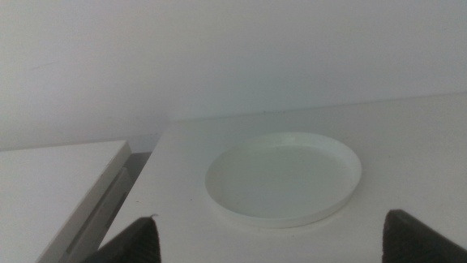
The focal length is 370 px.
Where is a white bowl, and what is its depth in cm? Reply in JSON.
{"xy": [284, 178], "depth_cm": 44.8}
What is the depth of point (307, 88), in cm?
60.5
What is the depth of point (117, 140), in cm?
66.3
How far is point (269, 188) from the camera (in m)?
0.435
